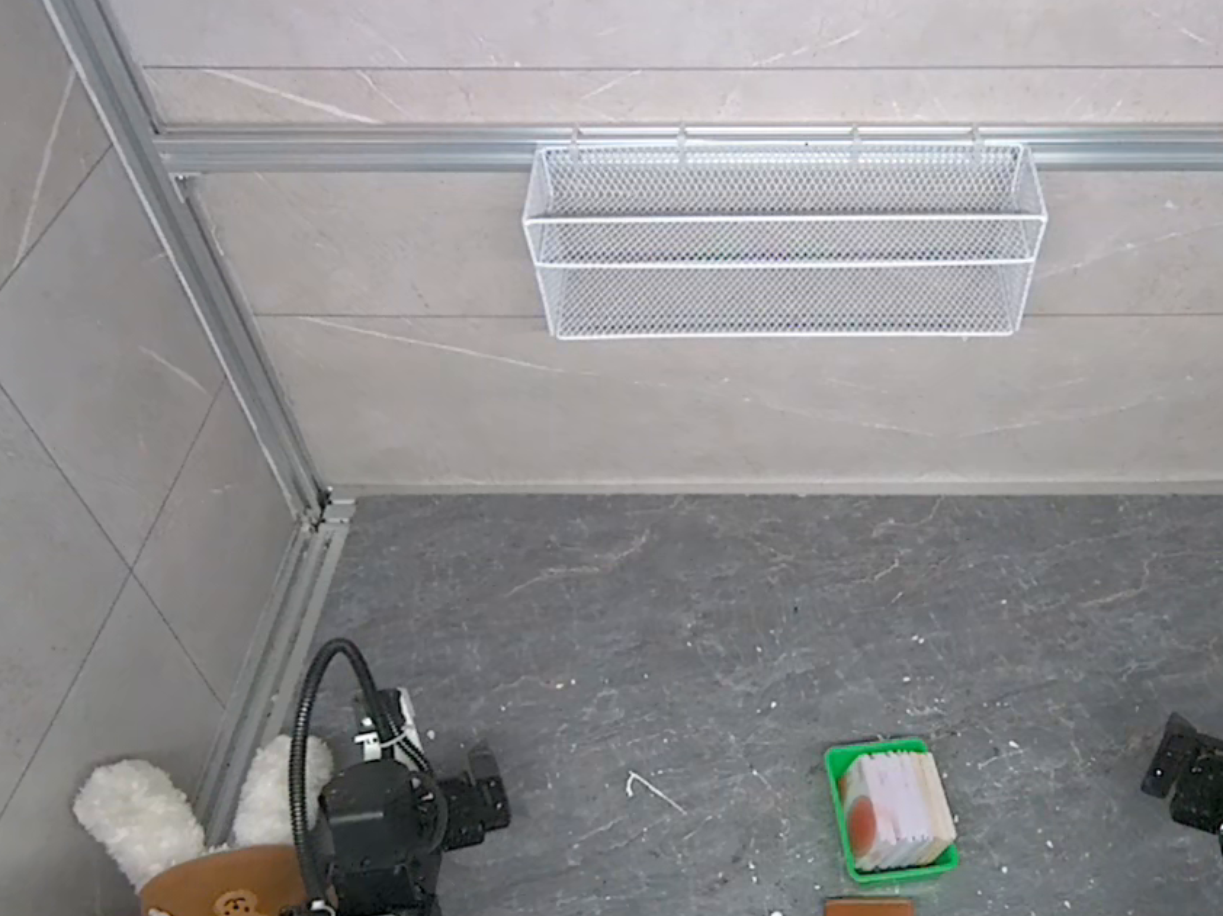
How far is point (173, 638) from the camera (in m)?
1.004
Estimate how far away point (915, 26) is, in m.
0.868
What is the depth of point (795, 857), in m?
0.946
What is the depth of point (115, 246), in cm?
91.2
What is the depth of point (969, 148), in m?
0.919
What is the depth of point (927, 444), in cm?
122.4
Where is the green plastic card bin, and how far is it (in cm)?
(837, 758), 96.8 cm
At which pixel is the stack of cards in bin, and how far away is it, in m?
(896, 804), 0.922 m
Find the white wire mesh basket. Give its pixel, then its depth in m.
(604, 260), 0.955 m
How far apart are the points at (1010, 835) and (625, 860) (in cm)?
34.9
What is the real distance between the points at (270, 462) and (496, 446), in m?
0.249
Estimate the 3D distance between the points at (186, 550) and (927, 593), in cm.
74.3
